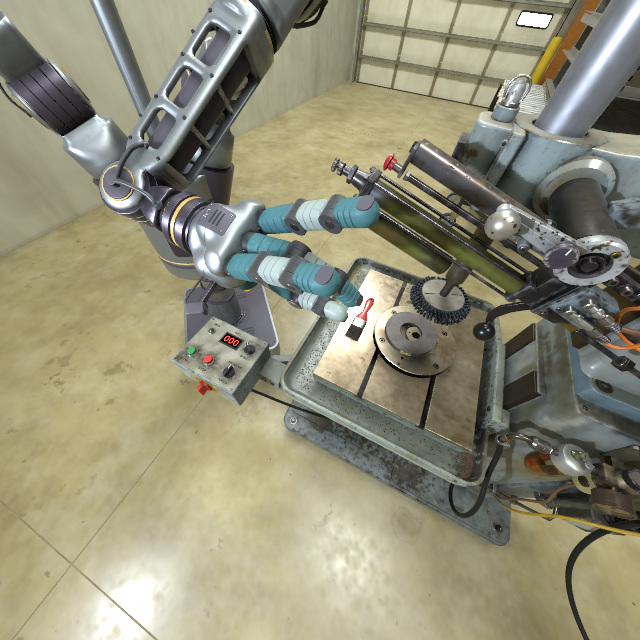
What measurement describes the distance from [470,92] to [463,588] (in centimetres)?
826.3

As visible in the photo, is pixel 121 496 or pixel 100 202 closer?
pixel 121 496

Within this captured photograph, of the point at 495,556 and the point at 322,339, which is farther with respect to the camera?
the point at 495,556

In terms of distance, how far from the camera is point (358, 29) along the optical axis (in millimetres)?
5604

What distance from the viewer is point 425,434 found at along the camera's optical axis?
0.790 metres

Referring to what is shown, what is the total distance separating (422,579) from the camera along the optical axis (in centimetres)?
114.7

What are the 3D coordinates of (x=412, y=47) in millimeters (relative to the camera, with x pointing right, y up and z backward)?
(2057, 6060, -5510)

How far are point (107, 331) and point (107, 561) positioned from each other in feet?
4.414

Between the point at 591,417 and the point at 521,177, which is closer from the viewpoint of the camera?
the point at 521,177

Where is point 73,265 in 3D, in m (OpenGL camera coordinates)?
(-2.137, 0.473, -2.148)

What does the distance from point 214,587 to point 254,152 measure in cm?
447.7

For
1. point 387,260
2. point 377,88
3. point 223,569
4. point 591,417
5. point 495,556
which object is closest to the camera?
point 591,417

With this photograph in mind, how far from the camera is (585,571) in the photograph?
119.5 cm

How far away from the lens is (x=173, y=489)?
1.286 metres

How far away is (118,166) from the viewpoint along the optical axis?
1.100ft

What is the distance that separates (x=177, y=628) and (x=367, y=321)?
4.868ft

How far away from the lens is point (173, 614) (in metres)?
1.042

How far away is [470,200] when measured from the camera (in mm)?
354

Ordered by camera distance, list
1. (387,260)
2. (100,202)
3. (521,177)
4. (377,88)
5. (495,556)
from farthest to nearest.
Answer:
(377,88) → (100,202) → (387,260) → (495,556) → (521,177)

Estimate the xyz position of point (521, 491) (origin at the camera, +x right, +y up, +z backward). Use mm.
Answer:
(802, -683, -986)

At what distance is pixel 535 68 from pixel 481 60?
41.03 inches

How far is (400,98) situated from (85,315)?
7.357 m

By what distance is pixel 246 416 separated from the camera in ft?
4.969
